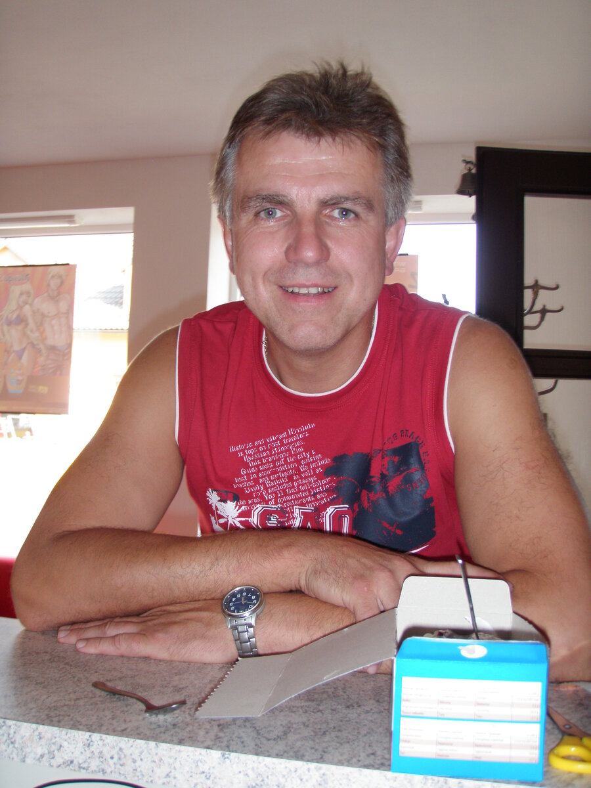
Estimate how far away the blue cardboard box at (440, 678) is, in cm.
62.0
